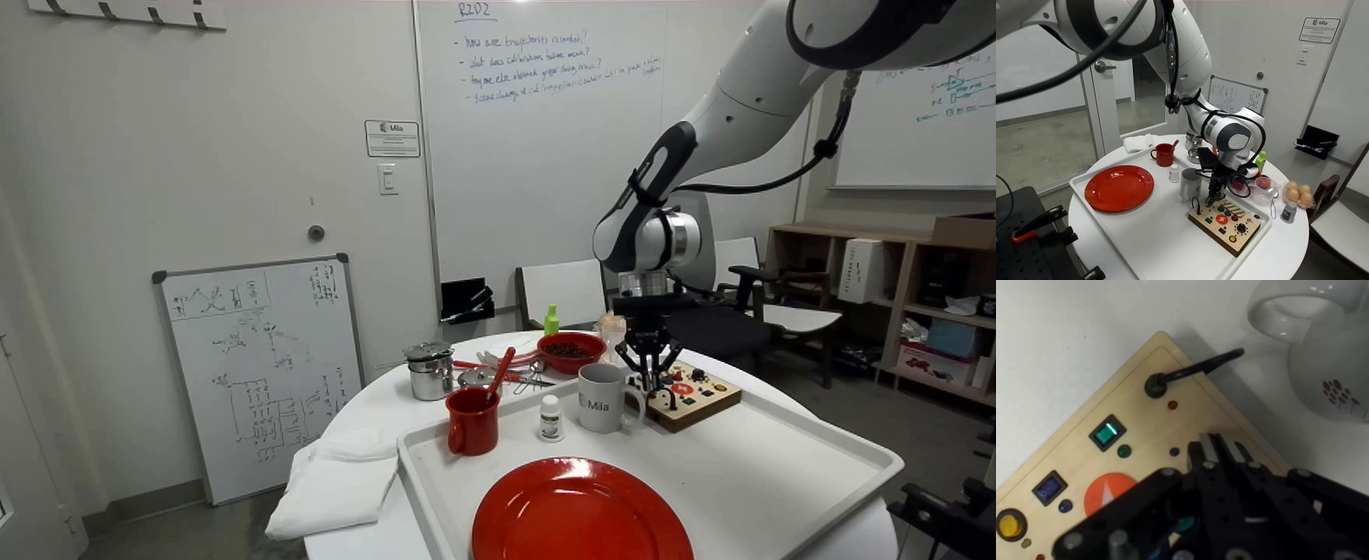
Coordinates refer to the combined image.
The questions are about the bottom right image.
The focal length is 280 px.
The distance from the camera to the yellow button at (1010,525) is 18 cm.
The distance from the camera to the board at (1133,416) is 18 cm.
The distance from the camera to the green rocker switch at (1107,432) is 18 cm.
The distance from the camera to the black lead at (1201,366) is 16 cm.
The distance from the camera to the orange-red circle at (1096,493) is 18 cm.
The distance from the camera to the spot at pixel (1113,455) is 18 cm.
The camera sees the spot at pixel (1138,407) at a depth of 18 cm.
